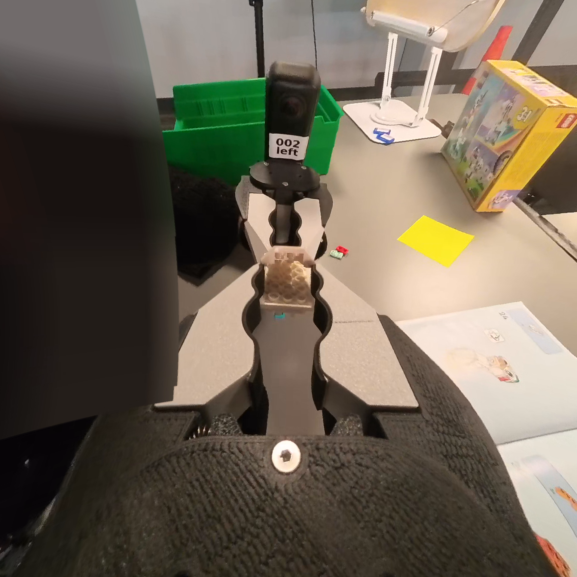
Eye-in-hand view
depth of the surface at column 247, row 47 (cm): 217.5
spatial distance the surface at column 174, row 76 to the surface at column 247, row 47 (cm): 72.6
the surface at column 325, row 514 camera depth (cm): 4.3
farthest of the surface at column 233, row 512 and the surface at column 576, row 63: surface at column 576, row 63
